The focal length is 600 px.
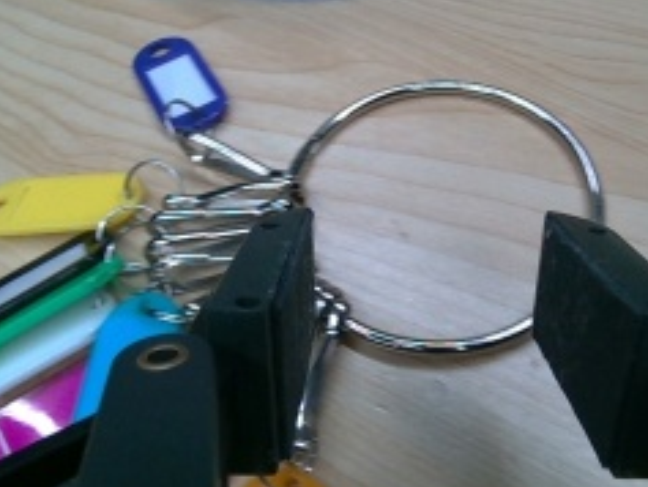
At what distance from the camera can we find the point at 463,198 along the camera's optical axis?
6.25 inches

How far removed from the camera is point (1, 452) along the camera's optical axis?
0.133m

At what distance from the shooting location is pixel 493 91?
17.6cm

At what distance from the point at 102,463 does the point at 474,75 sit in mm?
161

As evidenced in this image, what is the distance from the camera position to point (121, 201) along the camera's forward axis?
0.168 m

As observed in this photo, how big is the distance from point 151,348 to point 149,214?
0.104 meters

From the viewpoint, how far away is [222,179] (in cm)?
17.4

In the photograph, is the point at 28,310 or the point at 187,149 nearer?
the point at 28,310

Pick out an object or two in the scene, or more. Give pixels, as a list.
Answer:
- key ring (444, 102)

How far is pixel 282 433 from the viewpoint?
76 millimetres

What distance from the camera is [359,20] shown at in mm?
202

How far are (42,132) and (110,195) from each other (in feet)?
0.139

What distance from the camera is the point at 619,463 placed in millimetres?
74

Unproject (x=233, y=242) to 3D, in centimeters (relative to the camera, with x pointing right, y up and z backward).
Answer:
(-2.3, 0.0, -15.9)

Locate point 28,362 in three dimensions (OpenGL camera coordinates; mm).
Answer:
(-68, -27, -144)

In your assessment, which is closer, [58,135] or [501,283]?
[501,283]

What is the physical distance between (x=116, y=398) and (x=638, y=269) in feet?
0.222

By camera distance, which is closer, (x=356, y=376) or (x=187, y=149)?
(x=356, y=376)
